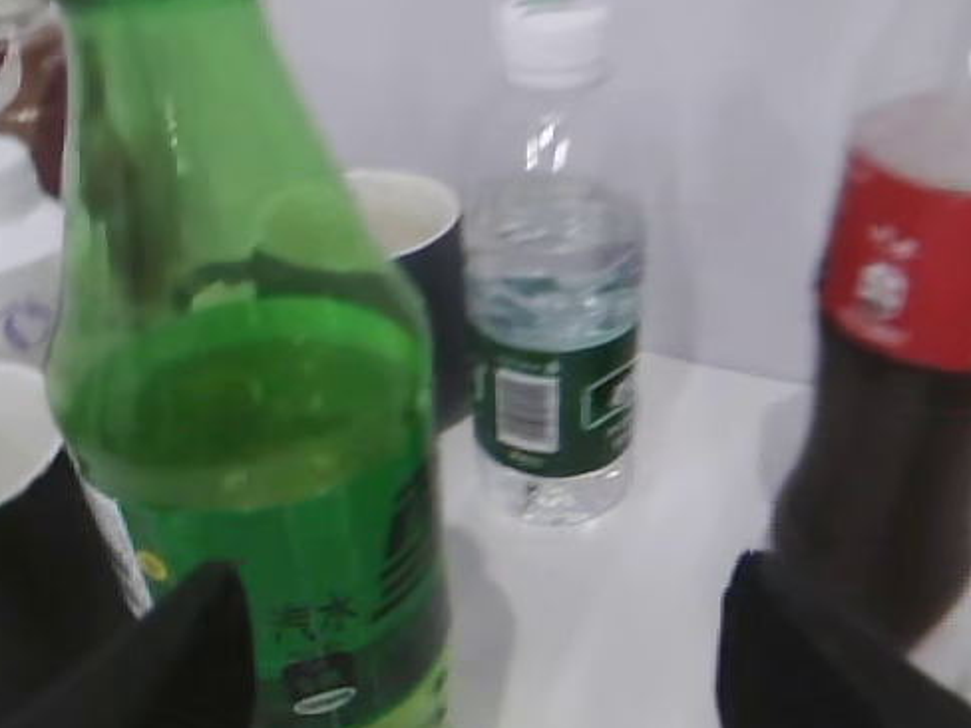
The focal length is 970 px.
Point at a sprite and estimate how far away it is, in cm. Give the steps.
Location: (259, 492)
Edges: (85, 480), (432, 449)
Span in the image = sqrt((432 - 85)^2 + (480 - 449)^2) = 348 px
True span ≈ 5.2 cm
Depth = focal length * true span / span in the image = 970 * 5.2 / 348 = 14.5 cm
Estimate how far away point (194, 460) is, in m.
0.137
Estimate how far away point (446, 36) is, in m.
0.382
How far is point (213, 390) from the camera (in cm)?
13.5
